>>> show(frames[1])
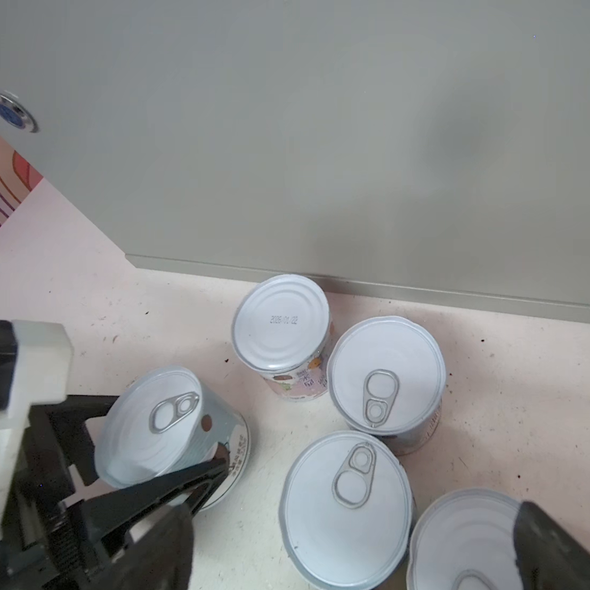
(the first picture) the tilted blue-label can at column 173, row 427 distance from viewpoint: 222 mm
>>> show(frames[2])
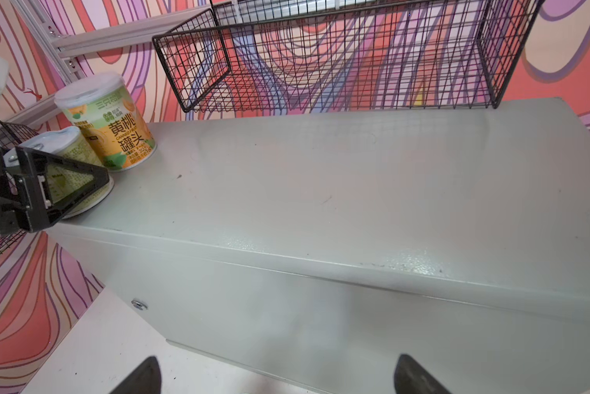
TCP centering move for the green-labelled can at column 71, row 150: 200 mm left, 28 mm up
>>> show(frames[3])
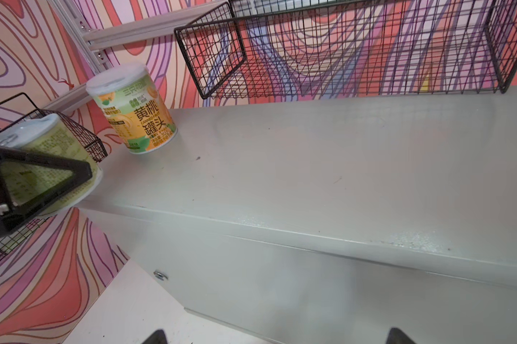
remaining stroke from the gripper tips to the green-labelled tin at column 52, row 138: 175 mm
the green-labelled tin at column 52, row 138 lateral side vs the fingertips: left
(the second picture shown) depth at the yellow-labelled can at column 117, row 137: 309 mm
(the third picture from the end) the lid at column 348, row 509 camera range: 195 mm
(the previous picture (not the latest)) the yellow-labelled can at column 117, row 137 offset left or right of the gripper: 179 mm left
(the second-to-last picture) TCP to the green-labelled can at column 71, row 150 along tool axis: 206 mm
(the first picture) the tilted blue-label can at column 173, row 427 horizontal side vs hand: left
